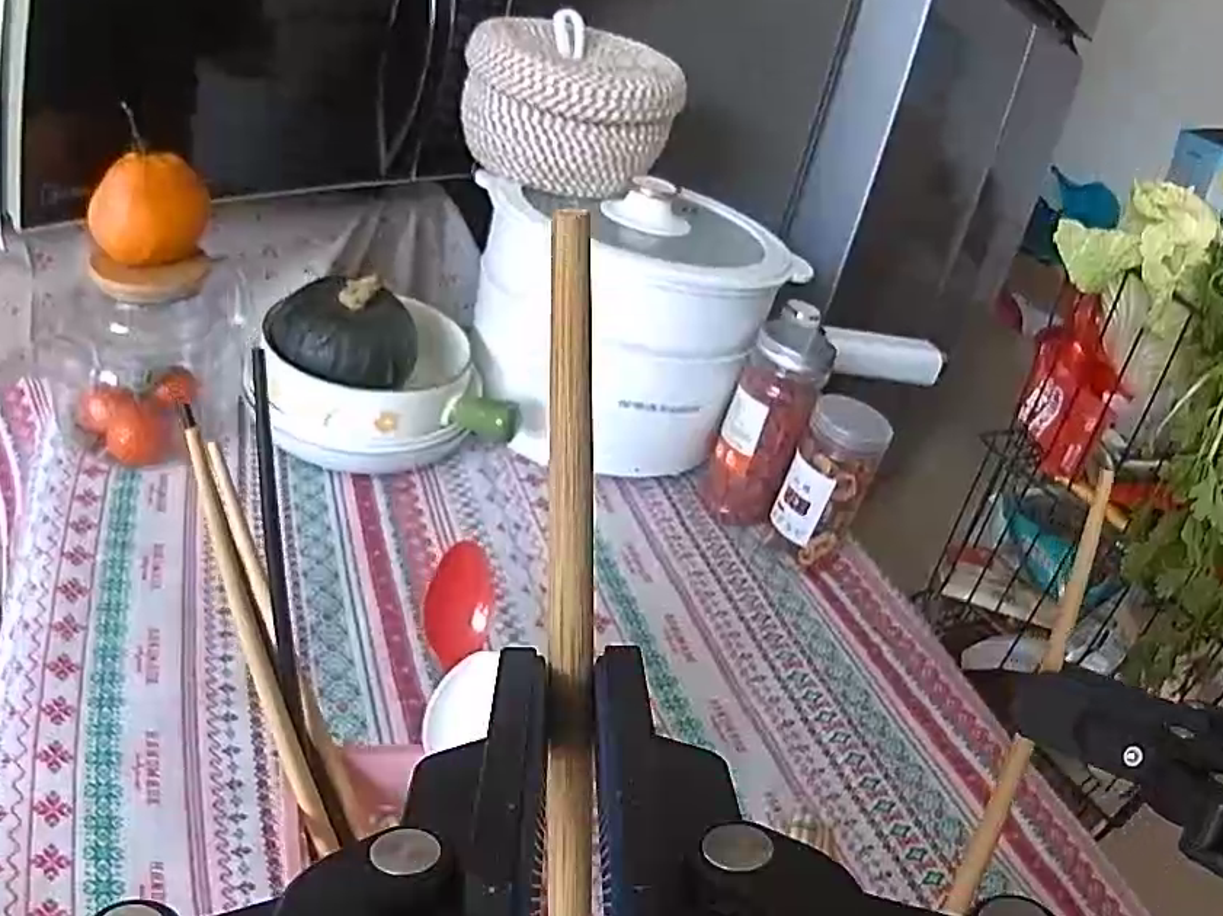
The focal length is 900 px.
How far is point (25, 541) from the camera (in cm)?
47.8
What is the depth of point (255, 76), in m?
0.631
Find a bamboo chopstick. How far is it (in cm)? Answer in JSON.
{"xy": [579, 518], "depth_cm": 14.5}
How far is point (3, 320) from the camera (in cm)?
59.5
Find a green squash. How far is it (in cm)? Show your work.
Position in the image: (336, 327)
Edges: (265, 332), (415, 332)
Size in the image = 415 - 265 = 150 px
Real size ~ 10.4 cm
Distance from the camera = focal length * real size / size in the image = 900 * 10.4 / 150 = 62.4 cm
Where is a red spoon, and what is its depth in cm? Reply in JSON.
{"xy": [457, 604], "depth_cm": 31.6}
